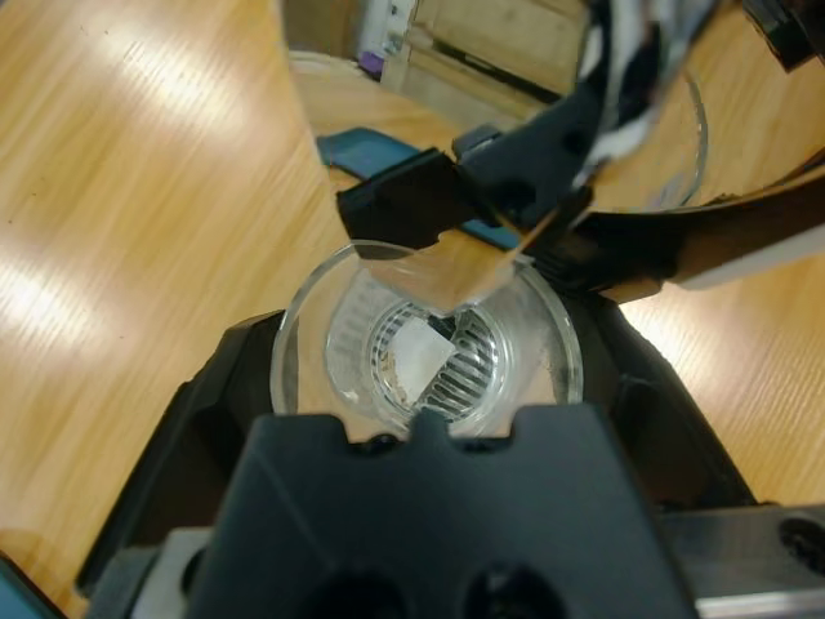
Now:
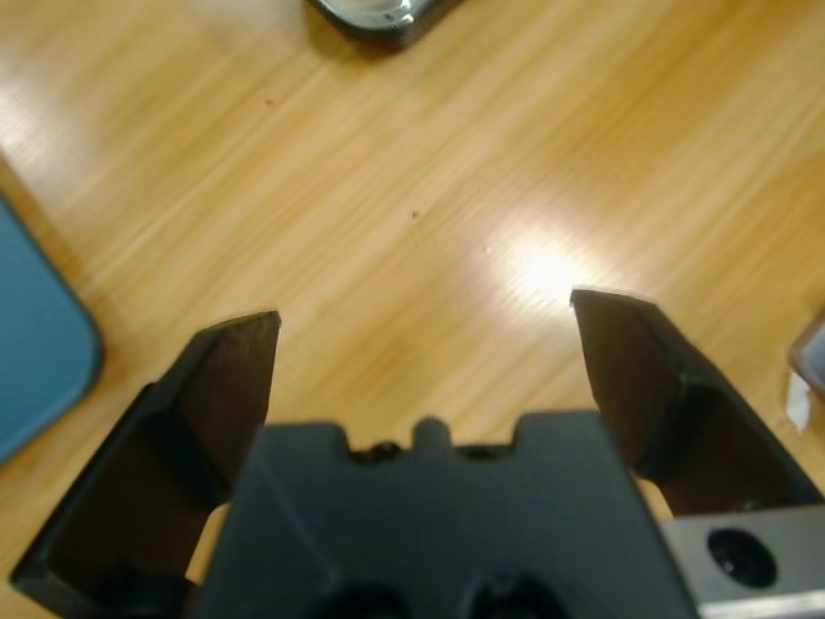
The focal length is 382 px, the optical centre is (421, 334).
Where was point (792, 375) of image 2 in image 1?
out of view
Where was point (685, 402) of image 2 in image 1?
on the gripper
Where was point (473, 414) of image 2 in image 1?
out of view
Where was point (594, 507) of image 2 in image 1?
on the gripper
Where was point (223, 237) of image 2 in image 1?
out of view
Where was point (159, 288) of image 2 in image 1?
out of view
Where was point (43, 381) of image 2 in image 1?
out of view
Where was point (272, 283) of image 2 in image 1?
out of view
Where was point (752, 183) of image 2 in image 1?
out of view
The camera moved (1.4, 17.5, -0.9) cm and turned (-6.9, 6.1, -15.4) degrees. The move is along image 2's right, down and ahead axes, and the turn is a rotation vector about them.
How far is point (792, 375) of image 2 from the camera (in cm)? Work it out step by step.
Same point in image 1: out of view, so can't triangulate
Depth by eye ~ 23.1 cm
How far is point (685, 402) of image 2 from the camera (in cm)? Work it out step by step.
Same point in image 1: it moves with the camera, so can't triangulate
Depth by eye ~ 7.3 cm
